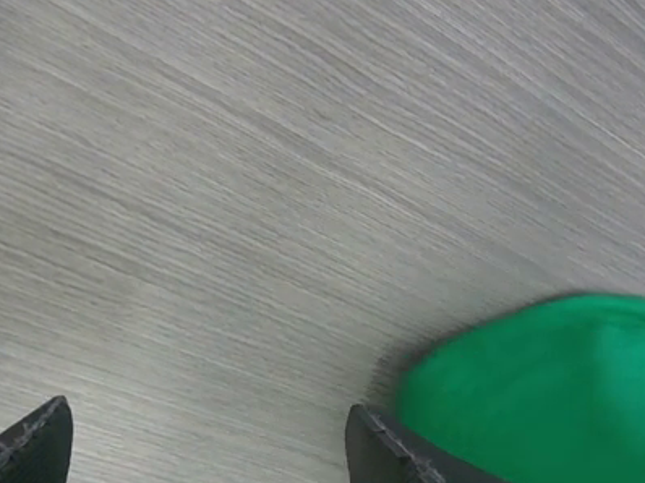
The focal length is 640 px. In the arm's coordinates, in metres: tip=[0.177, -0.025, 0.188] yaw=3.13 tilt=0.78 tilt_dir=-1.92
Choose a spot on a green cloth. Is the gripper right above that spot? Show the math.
Green cloth: pixel (595, 401)
Going straight down, the gripper lands at: (105, 319)
Offset right in the picture ≈ 0.301 m
Offset up in the picture ≈ -0.062 m
Picture right, in the arm's axes = (cos(yaw), sin(yaw)) = (cos(3.13), sin(3.13)) = (-1.000, 0.012)
Picture up, in the arm's axes = (-sin(yaw), cos(yaw)) = (-0.012, -1.000)
Move = offset right * picture right + offset up * picture up = 0.301 * (-1.000, 0.012) + (-0.062) * (-0.012, -1.000) = (-0.300, 0.066) m
Target = tip + move = (0.177, -0.025) + (-0.300, 0.066) = (-0.123, 0.041) m
Length of the move = sqrt((-0.300)^2 + 0.066^2) = 0.307 m
Lined up (within 0.02 m)? 0.307 >= 0.02, so no
